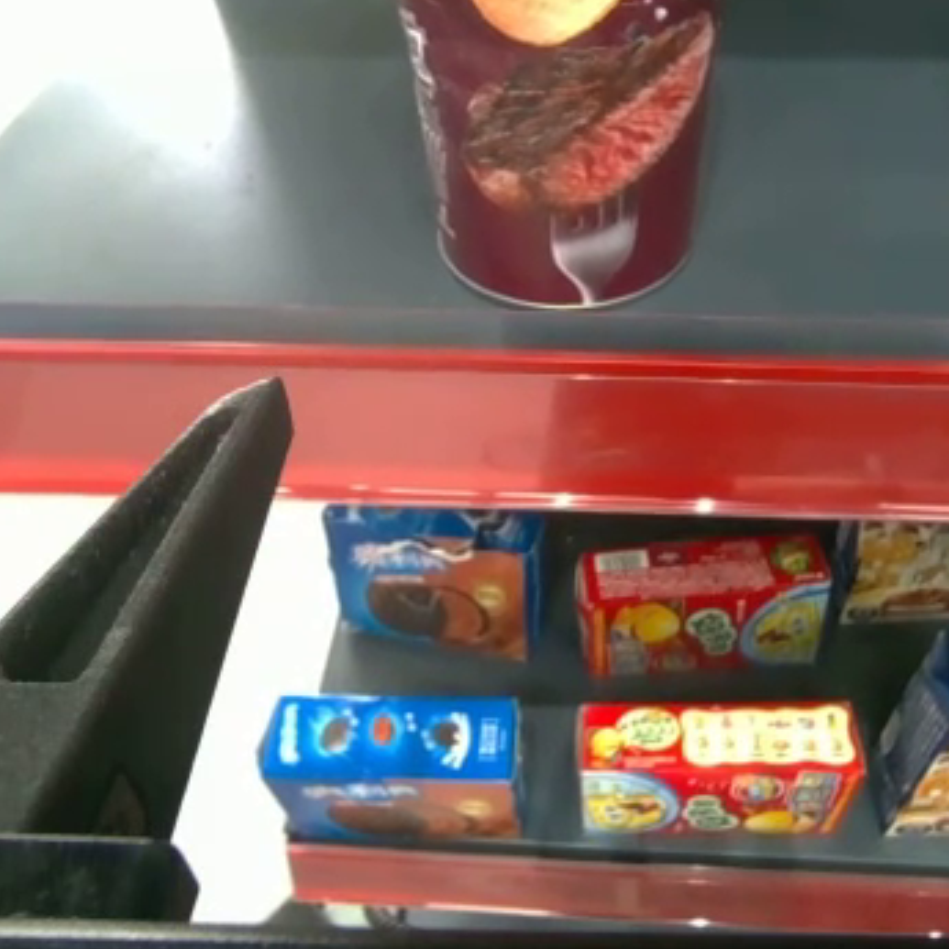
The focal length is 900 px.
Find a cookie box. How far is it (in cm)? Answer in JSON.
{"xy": [691, 766], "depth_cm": 42.3}
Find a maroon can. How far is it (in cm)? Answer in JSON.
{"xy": [557, 48], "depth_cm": 15.3}
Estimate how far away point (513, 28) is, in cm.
15.2
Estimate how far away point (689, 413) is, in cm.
19.1
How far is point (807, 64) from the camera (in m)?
0.263
